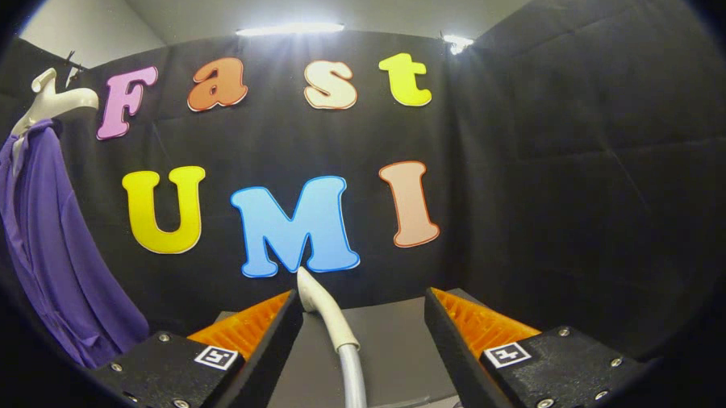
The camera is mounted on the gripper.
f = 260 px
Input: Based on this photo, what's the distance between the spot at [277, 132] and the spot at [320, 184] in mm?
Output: 236
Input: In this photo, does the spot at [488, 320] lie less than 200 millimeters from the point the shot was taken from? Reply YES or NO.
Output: YES
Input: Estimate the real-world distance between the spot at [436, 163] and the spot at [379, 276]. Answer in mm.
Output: 466
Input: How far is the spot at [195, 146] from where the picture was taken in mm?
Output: 708
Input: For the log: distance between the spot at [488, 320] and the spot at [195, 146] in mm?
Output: 889
